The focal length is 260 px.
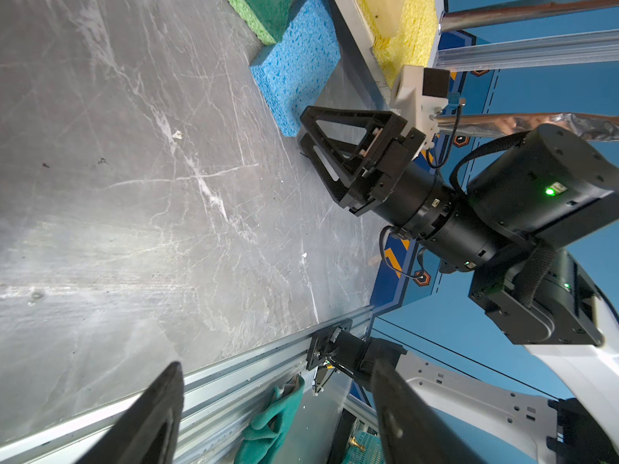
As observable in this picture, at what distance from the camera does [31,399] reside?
0.460 feet

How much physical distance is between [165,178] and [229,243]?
8.9 cm

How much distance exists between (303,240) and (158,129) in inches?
9.47

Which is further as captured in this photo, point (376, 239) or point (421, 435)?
point (376, 239)

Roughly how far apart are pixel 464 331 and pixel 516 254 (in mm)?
615

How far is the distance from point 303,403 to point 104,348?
18.22 inches

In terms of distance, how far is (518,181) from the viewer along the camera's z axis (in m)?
0.198

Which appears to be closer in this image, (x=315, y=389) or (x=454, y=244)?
(x=454, y=244)

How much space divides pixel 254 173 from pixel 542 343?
0.292 metres

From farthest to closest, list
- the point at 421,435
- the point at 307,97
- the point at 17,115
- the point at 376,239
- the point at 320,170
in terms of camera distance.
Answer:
the point at 376,239, the point at 320,170, the point at 307,97, the point at 17,115, the point at 421,435

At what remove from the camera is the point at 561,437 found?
36.3 centimetres

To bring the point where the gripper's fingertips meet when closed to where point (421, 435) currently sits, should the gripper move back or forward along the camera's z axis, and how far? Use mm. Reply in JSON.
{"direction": "back", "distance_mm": 24}

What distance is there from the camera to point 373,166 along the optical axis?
228 mm

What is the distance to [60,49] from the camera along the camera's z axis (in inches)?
4.59

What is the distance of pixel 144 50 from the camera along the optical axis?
0.149m

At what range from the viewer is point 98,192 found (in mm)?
145

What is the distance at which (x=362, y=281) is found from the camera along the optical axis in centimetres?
68.7

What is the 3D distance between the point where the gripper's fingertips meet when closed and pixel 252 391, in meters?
0.315

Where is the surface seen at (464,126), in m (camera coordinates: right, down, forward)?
(0.237, -0.153, 0.432)

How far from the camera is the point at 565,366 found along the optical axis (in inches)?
10.12

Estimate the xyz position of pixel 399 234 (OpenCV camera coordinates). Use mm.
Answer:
(86, 2, 270)

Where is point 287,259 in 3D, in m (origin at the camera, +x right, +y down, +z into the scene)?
(-0.032, 0.034, 0.351)

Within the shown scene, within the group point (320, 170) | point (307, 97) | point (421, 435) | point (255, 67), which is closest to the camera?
point (421, 435)

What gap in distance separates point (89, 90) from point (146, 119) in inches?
1.29

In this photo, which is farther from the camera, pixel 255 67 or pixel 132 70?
pixel 255 67

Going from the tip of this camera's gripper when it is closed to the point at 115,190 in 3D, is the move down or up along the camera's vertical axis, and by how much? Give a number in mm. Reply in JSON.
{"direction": "up", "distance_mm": 75}

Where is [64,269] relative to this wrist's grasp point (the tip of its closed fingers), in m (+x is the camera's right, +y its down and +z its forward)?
(-0.134, -0.028, 0.045)
